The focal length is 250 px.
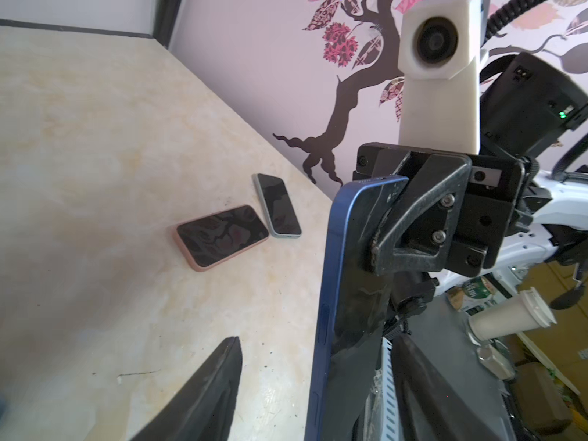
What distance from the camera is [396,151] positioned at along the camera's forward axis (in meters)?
0.148

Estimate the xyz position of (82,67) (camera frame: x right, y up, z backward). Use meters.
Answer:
(-0.359, 0.246, -0.445)

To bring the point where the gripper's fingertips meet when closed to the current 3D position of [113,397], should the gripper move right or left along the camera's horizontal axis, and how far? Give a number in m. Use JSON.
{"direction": "left", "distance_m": 0.168}

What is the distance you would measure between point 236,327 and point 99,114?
0.374 meters

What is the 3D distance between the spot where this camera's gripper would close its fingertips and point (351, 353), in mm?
30

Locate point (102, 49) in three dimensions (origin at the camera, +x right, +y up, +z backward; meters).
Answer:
(-0.369, 0.312, -0.499)

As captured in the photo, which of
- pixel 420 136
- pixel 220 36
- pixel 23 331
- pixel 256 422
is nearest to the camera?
pixel 420 136

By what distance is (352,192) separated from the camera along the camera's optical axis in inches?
3.37

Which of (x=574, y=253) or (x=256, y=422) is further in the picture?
(x=574, y=253)

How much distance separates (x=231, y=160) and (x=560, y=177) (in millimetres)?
522

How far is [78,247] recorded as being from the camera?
294mm

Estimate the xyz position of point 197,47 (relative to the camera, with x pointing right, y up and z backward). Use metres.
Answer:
(-0.259, 0.440, -0.678)

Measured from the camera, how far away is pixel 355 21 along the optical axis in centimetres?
52.4

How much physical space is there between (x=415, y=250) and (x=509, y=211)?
5.6 centimetres

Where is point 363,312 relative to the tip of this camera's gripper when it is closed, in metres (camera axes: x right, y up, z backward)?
(0.025, 0.007, -0.017)

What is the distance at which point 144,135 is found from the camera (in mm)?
436

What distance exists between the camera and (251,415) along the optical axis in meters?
0.292

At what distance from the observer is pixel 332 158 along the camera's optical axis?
69.7cm

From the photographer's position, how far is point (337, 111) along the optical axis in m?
0.629

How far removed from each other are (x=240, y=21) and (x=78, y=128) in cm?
44.7

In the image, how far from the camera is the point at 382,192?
100 mm

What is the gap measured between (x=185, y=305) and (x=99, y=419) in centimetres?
11.2

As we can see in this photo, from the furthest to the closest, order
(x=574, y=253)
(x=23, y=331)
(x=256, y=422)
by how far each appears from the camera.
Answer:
(x=574, y=253) → (x=256, y=422) → (x=23, y=331)

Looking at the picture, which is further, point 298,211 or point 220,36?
point 220,36

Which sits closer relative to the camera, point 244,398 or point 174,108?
point 244,398

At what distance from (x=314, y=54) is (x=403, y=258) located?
0.612m

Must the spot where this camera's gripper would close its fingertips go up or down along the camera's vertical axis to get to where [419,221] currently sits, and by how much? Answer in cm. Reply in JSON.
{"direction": "up", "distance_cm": 4.6}
